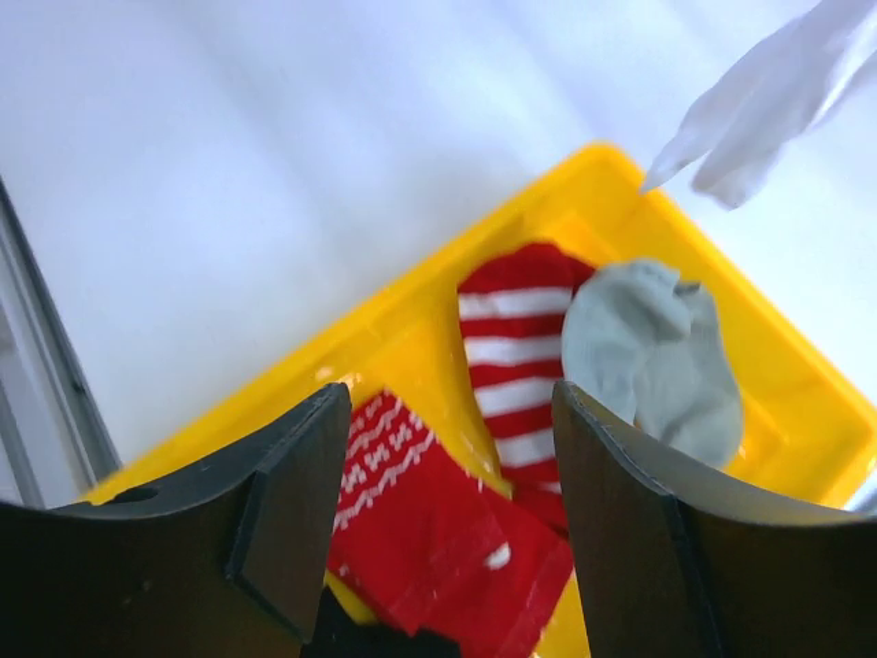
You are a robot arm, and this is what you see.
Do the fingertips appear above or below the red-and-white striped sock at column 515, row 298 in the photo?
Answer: The fingertips appear below the red-and-white striped sock at column 515, row 298 in the photo.
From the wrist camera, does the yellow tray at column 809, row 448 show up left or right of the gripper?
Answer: Right, as far as I can tell.
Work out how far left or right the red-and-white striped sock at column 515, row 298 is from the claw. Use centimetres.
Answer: 4.1 cm right or so.
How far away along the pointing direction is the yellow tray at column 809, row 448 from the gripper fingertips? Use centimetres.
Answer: 7.8 cm ahead.
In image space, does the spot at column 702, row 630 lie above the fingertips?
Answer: No.
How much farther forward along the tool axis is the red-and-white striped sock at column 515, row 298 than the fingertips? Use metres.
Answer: 0.146 m more.
